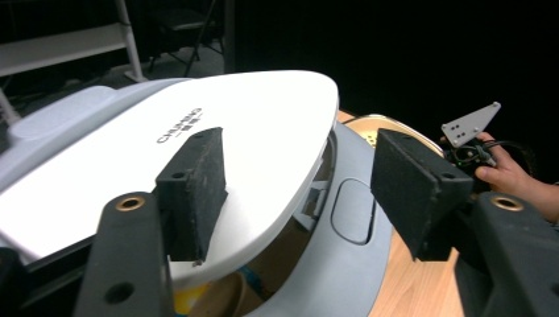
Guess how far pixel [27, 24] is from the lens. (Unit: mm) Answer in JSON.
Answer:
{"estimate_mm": 1536}
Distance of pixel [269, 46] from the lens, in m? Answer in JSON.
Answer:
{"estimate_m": 1.465}
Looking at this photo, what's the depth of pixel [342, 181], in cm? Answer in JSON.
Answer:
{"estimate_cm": 16.0}
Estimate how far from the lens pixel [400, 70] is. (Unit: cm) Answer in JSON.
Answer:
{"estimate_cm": 103.1}
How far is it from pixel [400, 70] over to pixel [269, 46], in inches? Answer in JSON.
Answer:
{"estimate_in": 27.6}
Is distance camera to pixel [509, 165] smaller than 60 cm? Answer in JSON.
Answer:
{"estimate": true}
